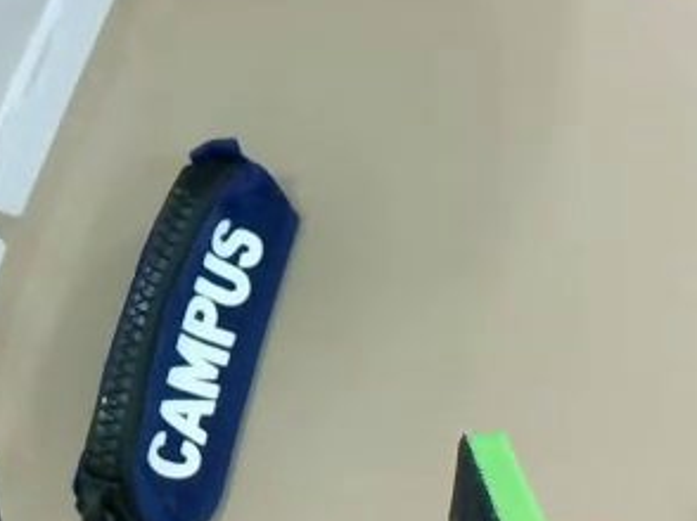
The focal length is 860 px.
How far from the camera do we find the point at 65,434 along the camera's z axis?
51.2 centimetres

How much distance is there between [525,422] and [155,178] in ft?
0.92

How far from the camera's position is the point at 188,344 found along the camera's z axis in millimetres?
472

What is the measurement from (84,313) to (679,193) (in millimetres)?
375

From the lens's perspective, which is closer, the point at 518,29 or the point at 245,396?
the point at 245,396

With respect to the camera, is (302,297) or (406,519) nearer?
(406,519)

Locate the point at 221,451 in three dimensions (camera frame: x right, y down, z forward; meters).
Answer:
(-0.070, 0.109, 0.478)

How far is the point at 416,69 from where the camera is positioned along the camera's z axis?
54.0cm

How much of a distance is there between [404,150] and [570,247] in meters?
0.12

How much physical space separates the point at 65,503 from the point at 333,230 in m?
0.23

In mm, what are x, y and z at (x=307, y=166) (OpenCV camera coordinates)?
(-25, -58, 535)

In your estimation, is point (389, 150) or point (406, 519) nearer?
point (406, 519)

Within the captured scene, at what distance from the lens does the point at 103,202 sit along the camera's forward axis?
0.56m

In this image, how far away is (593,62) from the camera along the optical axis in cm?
51.8

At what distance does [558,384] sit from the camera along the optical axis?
1.527 feet

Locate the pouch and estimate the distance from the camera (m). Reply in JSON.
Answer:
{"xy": [188, 344], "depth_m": 0.472}

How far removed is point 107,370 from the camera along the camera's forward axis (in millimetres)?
419

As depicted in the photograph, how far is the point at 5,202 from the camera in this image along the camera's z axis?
1.778 ft
